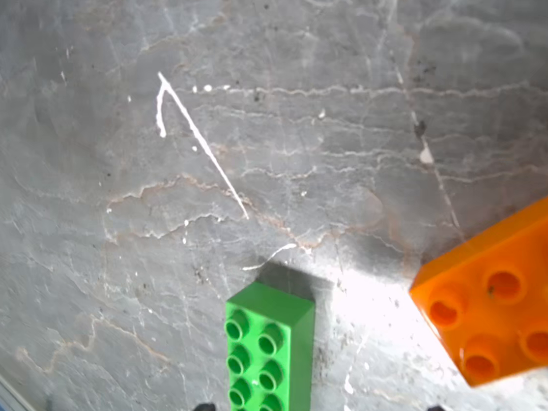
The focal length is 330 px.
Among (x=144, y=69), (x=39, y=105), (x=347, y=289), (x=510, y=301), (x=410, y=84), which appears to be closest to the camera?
(x=510, y=301)

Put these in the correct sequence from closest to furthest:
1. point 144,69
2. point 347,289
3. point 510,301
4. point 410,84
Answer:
point 510,301 → point 410,84 → point 347,289 → point 144,69

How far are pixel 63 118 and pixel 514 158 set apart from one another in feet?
0.72

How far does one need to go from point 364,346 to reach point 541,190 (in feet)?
0.26

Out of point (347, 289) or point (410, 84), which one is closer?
point (410, 84)

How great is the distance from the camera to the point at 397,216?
4.10 inches

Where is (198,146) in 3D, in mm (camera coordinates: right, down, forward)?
(-30, -23, 150)

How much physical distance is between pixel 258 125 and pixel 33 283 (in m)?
0.26

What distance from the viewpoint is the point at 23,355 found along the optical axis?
0.35 m

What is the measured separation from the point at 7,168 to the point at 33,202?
0.102 ft

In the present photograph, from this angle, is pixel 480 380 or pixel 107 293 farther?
pixel 107 293

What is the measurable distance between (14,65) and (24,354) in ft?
0.86

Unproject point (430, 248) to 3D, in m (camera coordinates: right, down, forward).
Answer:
(0.051, 0.013, 0.100)

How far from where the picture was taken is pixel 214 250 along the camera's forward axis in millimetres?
160

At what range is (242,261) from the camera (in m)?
0.15

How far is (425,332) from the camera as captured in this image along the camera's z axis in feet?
0.35

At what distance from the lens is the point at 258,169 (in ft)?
0.44

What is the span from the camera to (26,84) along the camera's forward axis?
0.719ft

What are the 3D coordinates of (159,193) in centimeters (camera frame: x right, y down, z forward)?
(-5.4, -0.5, 17.3)

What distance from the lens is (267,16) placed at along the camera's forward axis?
0.12 meters

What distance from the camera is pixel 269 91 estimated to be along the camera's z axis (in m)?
0.12

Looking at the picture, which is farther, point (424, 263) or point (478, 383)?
point (424, 263)

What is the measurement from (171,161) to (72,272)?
13.9 cm
